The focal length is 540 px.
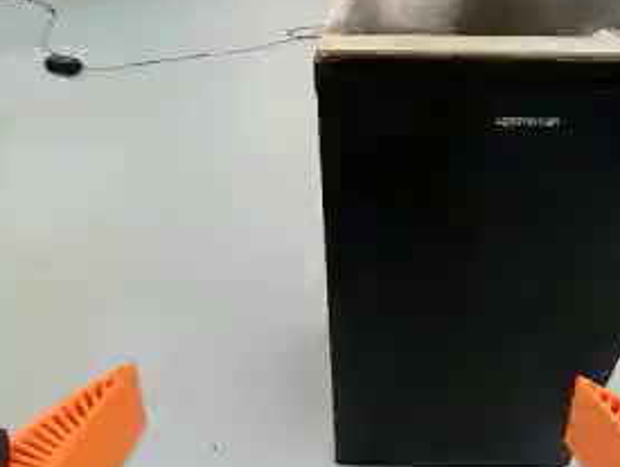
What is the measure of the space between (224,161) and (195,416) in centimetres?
107.7

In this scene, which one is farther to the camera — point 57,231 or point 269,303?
point 57,231

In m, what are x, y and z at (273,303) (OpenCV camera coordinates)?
(-0.089, 0.181, 1.381)

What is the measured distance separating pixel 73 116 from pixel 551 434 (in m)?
2.157

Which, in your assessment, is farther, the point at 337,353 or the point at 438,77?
the point at 337,353

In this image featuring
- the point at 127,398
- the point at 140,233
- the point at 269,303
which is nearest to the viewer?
the point at 127,398

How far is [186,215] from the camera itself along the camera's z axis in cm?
171.8

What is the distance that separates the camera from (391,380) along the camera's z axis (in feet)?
2.793

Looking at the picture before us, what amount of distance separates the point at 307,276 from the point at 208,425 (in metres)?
0.491

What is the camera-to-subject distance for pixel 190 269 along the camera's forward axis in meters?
1.503

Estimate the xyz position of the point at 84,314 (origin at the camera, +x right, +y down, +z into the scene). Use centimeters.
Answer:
(-55.5, 20.5, 138.8)

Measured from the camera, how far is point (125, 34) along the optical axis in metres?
3.171

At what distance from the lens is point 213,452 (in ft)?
3.450

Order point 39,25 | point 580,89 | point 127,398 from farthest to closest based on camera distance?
point 39,25 → point 580,89 → point 127,398

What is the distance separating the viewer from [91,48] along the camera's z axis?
118.28 inches

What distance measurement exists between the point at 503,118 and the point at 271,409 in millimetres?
788

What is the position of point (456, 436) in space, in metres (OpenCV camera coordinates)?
(0.262, 0.363, 0.921)

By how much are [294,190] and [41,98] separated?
1375 mm

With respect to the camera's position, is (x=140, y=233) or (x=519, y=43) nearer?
(x=519, y=43)

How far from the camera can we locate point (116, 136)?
7.108 feet

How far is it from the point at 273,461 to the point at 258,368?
0.233 meters

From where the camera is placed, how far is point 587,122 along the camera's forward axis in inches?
22.36

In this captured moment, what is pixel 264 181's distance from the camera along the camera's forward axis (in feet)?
6.110
